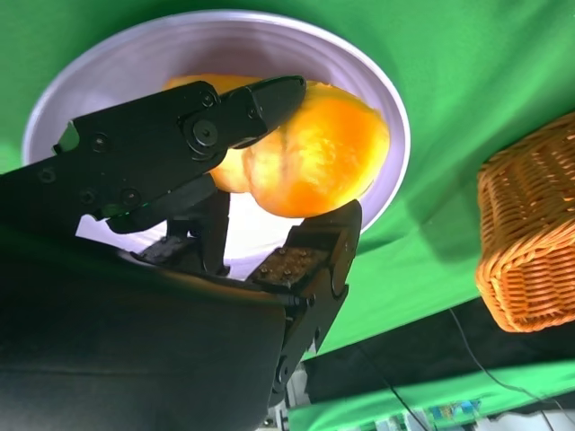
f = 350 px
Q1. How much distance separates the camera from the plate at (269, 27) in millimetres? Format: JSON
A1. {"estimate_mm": 140}

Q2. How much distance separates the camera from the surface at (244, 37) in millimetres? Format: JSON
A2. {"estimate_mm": 143}

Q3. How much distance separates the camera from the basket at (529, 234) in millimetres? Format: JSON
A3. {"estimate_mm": 181}

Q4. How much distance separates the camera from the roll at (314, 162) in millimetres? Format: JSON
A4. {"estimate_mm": 112}

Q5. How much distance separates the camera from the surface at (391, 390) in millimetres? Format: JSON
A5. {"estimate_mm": 698}

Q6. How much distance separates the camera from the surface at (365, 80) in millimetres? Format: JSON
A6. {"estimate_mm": 162}

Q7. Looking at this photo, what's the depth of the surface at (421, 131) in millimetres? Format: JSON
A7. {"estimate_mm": 204}

